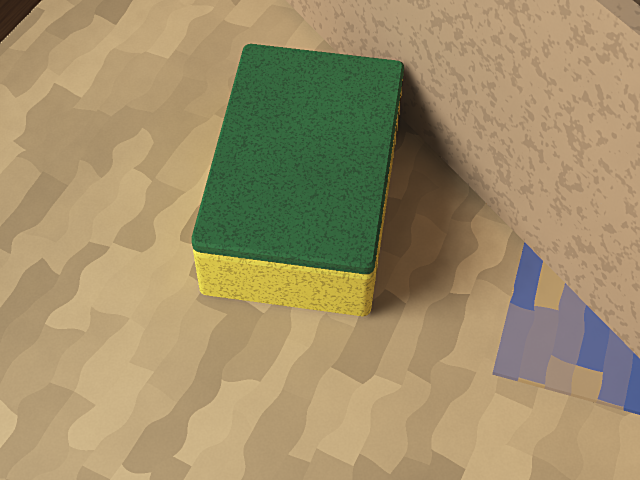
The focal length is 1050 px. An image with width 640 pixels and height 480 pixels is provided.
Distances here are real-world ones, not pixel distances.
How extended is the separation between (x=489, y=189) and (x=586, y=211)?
54 millimetres

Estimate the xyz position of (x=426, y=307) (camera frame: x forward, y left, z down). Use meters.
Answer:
(0.380, -0.039, 0.024)

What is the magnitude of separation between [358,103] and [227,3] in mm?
112

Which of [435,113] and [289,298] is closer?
[289,298]

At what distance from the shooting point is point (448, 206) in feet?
1.33

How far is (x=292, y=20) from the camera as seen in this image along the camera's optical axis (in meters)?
0.46

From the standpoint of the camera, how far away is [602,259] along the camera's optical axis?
1.167ft

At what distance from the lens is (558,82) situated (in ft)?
1.08

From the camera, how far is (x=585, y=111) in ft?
1.06

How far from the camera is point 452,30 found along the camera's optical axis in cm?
36.5

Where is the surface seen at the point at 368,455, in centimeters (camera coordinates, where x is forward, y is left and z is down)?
(34.7, -1.6, 7.1)

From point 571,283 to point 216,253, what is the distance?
129mm

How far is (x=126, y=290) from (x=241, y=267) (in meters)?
0.05

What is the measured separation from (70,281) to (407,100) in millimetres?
149

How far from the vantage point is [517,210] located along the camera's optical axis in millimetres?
387

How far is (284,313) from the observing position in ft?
1.24

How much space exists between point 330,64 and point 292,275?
0.296ft

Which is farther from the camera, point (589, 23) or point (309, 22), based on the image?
point (309, 22)

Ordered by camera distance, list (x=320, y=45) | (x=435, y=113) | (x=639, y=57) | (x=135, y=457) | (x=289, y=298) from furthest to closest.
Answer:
(x=320, y=45) > (x=435, y=113) > (x=289, y=298) > (x=135, y=457) > (x=639, y=57)

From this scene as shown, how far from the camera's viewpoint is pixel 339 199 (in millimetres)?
364

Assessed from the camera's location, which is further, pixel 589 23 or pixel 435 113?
pixel 435 113

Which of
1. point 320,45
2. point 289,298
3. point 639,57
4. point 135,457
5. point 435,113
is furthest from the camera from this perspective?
point 320,45

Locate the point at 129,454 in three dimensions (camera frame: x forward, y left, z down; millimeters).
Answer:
(346, 63, 71)
